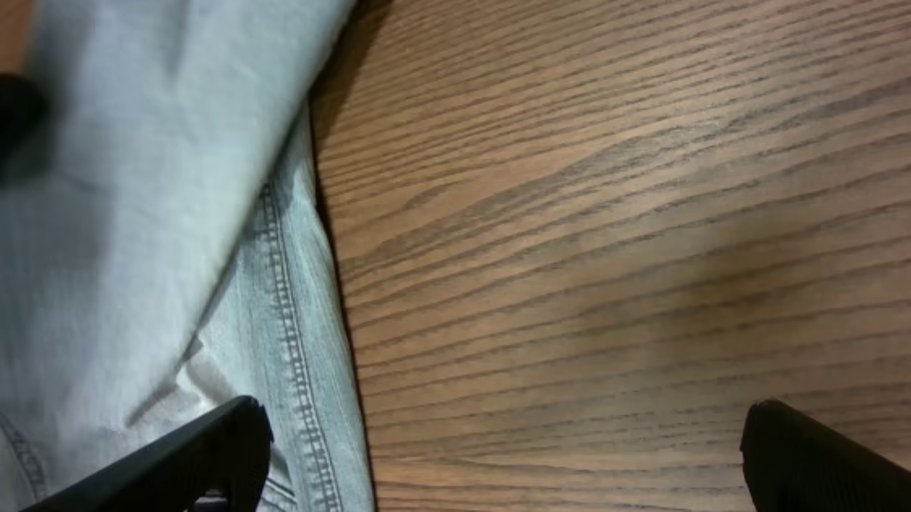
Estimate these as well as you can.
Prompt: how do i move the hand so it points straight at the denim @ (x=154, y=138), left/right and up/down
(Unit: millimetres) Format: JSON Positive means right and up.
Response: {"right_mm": -175, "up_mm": 7}

